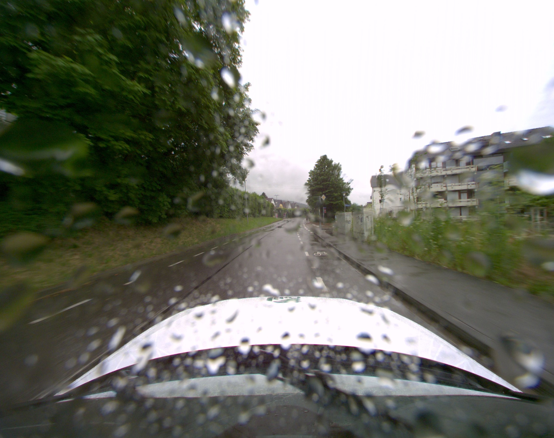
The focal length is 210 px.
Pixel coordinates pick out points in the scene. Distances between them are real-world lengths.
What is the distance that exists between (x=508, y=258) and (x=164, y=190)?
14324 millimetres

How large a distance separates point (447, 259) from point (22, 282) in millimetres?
10698

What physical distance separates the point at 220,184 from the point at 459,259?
19.0 metres

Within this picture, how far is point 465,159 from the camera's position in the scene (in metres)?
35.0

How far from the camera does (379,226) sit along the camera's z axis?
10.1 m

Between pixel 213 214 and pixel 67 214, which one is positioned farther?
pixel 213 214

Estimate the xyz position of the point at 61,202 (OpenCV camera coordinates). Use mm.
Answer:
(-7444, -520, 7047)

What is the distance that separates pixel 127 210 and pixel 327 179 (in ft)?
121

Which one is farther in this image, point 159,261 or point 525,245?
point 159,261

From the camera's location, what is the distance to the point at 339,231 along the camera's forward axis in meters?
16.8

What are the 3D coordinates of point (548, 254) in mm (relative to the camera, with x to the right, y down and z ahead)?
(4766, 640, 3685)

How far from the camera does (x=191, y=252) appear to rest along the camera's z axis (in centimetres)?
1205

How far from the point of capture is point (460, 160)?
115 feet

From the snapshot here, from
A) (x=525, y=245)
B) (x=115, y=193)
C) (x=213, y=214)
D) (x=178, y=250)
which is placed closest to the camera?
(x=525, y=245)

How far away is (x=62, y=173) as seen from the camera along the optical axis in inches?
291

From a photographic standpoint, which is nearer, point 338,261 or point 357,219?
point 338,261

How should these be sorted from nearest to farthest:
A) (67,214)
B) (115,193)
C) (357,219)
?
1. (67,214)
2. (115,193)
3. (357,219)

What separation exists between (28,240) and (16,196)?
154 cm

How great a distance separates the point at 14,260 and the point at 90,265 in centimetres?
155

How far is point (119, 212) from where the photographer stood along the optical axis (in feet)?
33.7

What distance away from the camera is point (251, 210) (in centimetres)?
4100

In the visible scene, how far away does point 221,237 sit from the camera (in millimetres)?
16884

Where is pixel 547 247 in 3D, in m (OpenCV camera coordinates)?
(4.98, 0.55, 3.87)
